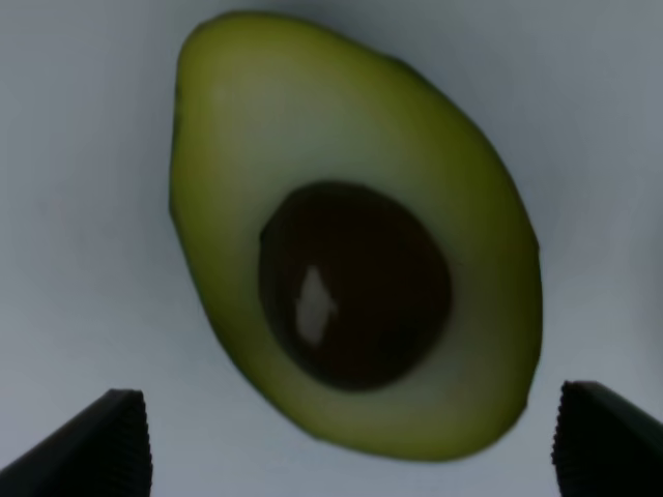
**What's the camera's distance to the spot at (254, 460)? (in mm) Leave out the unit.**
177

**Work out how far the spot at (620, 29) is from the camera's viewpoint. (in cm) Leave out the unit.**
15.5

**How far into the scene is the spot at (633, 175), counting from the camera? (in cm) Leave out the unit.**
16.6

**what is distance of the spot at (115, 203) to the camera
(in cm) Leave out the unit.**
15.4

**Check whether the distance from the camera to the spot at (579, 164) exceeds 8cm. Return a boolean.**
true

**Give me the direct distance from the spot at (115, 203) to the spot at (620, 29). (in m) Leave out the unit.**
0.130

